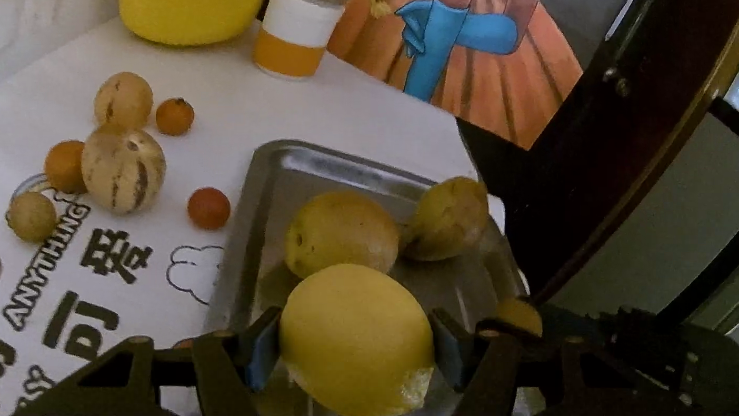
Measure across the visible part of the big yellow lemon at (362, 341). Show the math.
Physical size ≈ 5.1 cm
Opposite edges: (280, 341), (432, 341)
Size in the image = 432 - 280 = 152 px
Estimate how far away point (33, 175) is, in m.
0.180
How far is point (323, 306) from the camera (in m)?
0.122
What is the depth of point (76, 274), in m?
0.155
